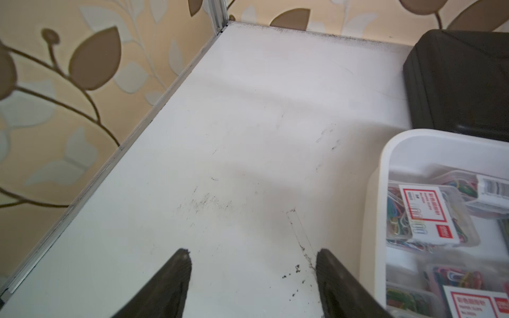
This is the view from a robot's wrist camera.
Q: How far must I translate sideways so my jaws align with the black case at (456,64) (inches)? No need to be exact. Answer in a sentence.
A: The left/right displacement of the black case relative to the tool tip is 10 inches right.
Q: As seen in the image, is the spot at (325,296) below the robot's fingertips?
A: Yes.
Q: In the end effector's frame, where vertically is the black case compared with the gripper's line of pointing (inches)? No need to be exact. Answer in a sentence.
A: In the gripper frame, the vertical correction needed to align with the black case is 3 inches up.
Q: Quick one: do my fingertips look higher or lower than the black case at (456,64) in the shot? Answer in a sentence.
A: The fingertips are lower in the shot.
